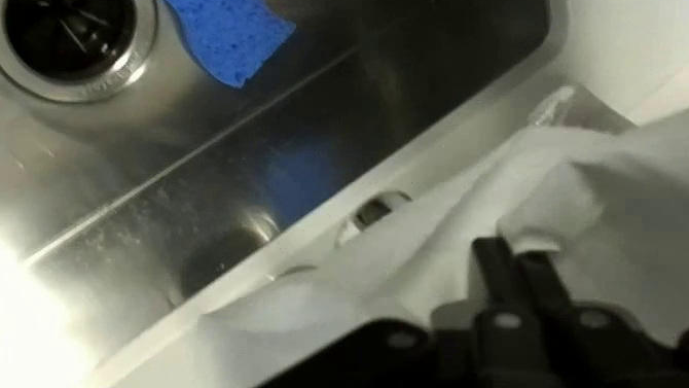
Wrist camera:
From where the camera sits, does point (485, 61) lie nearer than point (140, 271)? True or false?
false
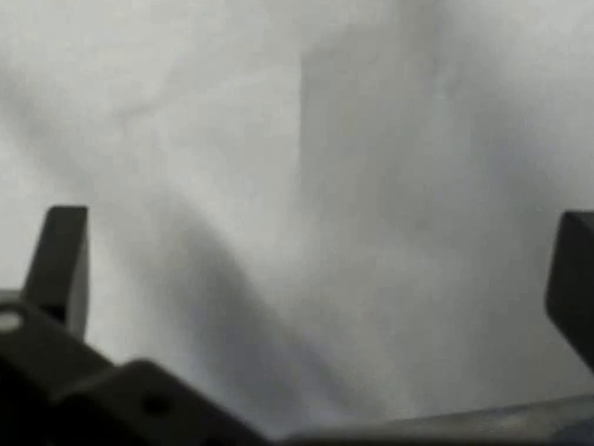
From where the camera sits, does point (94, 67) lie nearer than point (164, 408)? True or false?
false
